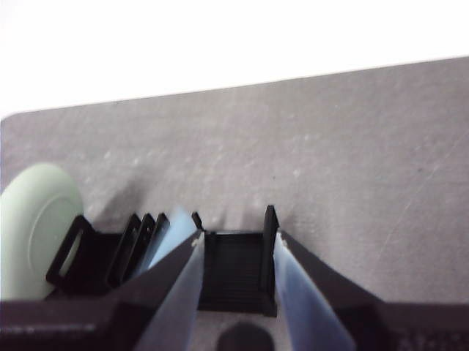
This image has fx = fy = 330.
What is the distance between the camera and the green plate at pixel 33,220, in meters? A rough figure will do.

Around 0.41 meters

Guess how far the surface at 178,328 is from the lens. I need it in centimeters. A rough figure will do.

Around 9 centimeters

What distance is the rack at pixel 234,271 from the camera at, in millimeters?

Around 466 millimeters

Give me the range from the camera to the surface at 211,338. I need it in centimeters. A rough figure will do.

Around 42 centimeters

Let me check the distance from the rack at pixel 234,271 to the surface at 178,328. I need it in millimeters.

Around 383 millimeters

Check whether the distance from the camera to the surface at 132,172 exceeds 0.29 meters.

Yes

